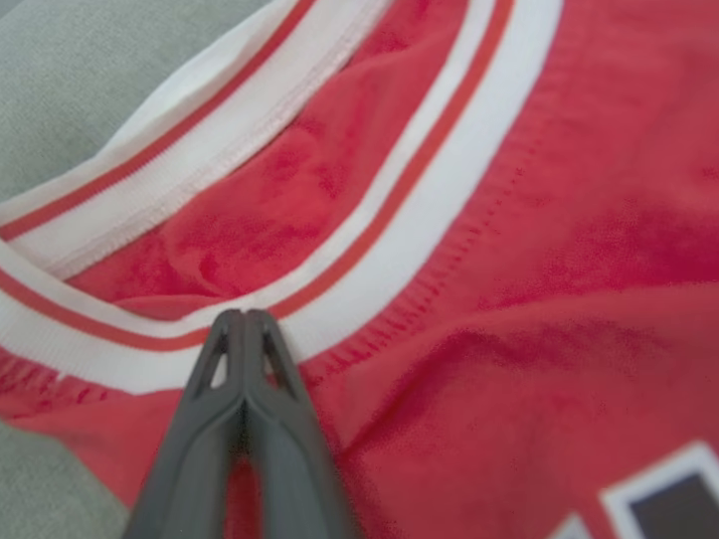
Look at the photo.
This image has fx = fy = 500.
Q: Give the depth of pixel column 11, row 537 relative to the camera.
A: Pixel column 11, row 537 sits about 3.7 inches away.
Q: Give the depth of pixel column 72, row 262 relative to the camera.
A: Pixel column 72, row 262 sits about 5.0 inches away.
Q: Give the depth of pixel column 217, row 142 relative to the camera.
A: Pixel column 217, row 142 sits about 5.7 inches away.
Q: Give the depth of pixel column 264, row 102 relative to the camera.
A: Pixel column 264, row 102 sits about 5.8 inches away.
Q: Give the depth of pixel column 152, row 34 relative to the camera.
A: Pixel column 152, row 34 sits about 7.5 inches away.
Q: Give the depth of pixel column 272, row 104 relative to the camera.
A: Pixel column 272, row 104 sits about 5.9 inches away.
